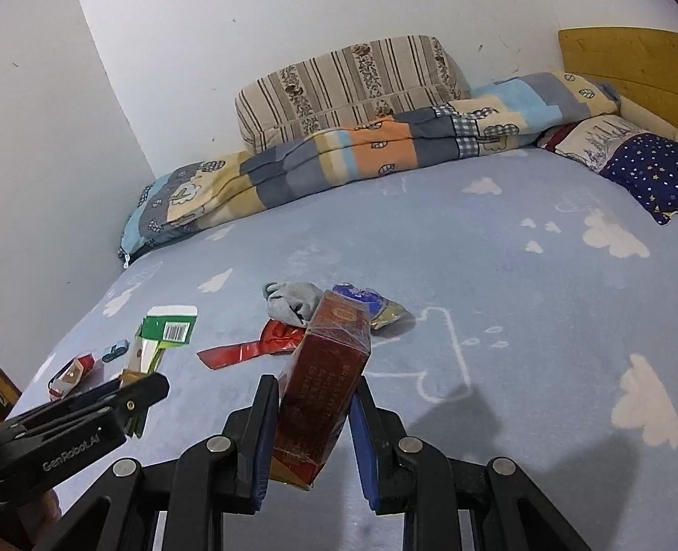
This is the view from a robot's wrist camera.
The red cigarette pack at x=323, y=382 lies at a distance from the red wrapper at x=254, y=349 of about 29.9 cm.
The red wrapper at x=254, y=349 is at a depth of 37.5 cm.
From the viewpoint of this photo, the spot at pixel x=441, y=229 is 50.7 cm away.
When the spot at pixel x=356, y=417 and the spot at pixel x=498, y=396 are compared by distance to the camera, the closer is the spot at pixel x=356, y=417.
